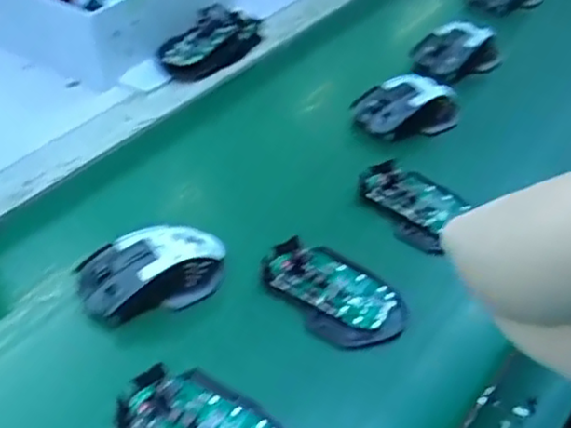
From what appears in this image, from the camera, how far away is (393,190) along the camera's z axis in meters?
0.583

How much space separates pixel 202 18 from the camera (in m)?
0.765

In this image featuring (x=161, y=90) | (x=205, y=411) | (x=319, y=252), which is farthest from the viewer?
(x=161, y=90)

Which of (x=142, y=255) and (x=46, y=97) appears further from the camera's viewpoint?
(x=46, y=97)

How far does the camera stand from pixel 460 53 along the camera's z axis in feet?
2.386

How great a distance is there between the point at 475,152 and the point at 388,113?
145 mm

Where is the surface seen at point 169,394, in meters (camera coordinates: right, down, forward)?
(-0.079, 0.122, 0.437)

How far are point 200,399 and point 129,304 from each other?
0.093 meters

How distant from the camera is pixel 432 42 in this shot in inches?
29.46

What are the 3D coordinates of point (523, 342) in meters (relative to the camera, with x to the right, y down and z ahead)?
(0.113, 0.062, 0.318)

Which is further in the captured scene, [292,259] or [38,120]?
[38,120]

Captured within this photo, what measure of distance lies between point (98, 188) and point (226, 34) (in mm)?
222

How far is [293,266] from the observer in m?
0.511

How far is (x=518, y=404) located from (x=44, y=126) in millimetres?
561

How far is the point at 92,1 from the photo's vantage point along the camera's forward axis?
0.694 m

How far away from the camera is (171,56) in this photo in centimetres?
73.9

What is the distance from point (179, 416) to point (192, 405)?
1.1 cm

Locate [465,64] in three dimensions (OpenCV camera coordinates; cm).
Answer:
(19.1, -15.8, 72.3)

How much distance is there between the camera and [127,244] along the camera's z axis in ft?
1.650

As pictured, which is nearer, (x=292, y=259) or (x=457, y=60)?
(x=292, y=259)

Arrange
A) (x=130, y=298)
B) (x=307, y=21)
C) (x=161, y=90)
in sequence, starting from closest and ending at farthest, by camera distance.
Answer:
(x=130, y=298), (x=161, y=90), (x=307, y=21)

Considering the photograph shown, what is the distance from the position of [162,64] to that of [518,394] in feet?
1.615

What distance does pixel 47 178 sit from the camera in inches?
23.51
